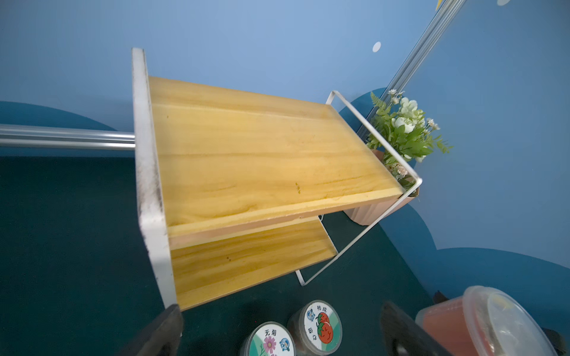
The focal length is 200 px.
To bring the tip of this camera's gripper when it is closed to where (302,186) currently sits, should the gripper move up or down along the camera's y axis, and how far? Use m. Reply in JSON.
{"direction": "up", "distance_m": 0.054}

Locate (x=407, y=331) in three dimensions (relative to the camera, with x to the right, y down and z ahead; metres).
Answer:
(0.044, 0.046, 0.069)

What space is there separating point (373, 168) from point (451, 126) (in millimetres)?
499

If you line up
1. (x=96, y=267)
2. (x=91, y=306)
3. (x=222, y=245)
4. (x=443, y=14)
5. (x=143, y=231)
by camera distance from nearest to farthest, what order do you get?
(x=143, y=231), (x=222, y=245), (x=91, y=306), (x=96, y=267), (x=443, y=14)

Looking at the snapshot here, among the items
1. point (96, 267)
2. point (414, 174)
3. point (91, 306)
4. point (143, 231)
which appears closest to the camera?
point (143, 231)

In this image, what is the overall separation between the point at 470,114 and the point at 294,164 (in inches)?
24.33

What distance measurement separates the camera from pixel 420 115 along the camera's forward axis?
0.519 metres

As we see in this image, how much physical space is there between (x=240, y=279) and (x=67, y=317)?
0.952 ft

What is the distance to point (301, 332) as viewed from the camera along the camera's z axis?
35.3cm

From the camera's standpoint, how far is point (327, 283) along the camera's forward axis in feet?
1.680

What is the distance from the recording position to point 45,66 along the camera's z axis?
0.356m

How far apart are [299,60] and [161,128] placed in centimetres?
45.3

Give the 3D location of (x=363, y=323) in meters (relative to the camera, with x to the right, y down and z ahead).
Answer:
(0.199, 0.299, 0.483)

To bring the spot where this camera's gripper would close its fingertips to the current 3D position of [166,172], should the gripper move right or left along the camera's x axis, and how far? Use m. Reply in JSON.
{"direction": "left", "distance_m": 0.089}

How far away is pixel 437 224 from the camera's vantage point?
0.625 meters

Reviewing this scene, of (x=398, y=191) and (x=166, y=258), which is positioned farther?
(x=398, y=191)

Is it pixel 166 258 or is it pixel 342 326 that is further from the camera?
pixel 342 326

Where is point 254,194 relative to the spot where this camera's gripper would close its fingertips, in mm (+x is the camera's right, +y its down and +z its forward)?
(-24, -48, 74)

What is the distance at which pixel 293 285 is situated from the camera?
47.9 cm

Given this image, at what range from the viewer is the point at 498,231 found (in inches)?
20.32

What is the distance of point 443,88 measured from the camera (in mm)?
578

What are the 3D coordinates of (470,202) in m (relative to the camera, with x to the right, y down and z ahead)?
(0.525, 0.028, 0.556)

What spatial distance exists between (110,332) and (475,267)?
857 millimetres

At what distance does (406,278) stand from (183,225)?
701 mm

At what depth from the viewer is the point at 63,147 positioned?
0.415 m

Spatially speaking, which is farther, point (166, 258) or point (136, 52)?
point (136, 52)

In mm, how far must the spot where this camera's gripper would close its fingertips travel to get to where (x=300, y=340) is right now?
324
